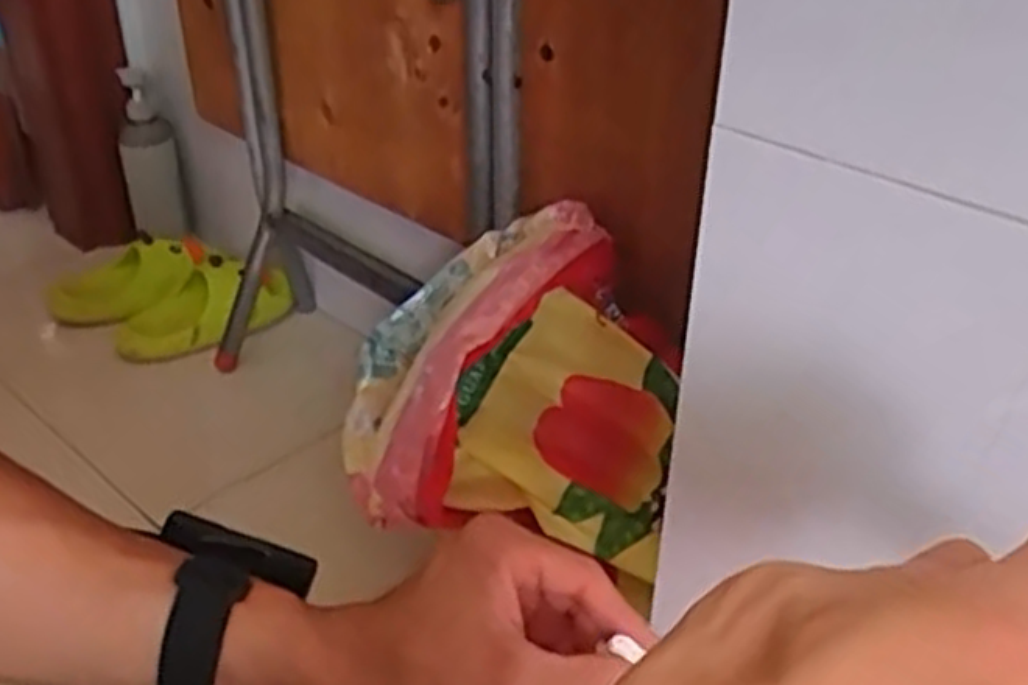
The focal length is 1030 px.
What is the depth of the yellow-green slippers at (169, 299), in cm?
133.5
